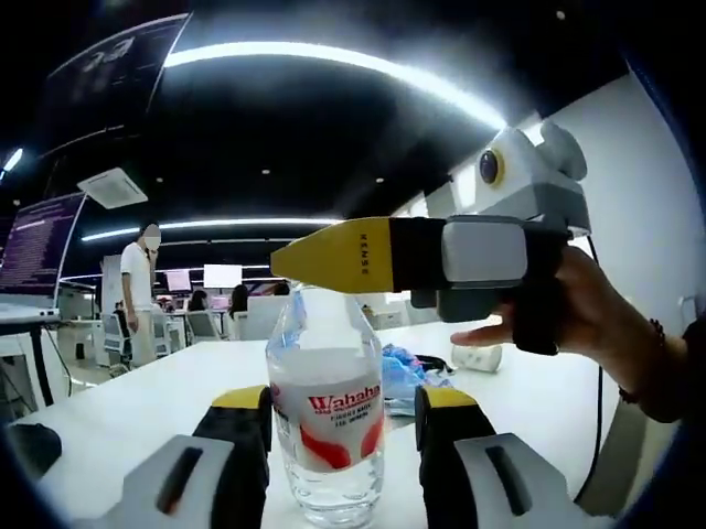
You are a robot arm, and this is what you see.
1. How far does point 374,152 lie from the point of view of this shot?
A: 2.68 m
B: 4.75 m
A
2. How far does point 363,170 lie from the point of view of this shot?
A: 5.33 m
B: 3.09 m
B
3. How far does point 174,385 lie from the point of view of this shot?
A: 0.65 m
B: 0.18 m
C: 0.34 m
C
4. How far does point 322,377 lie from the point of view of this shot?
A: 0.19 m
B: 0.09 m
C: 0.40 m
B
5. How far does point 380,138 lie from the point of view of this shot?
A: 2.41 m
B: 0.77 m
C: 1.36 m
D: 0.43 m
A
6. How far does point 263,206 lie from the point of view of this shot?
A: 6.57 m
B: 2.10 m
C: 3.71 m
C
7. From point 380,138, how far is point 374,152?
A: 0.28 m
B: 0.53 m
A
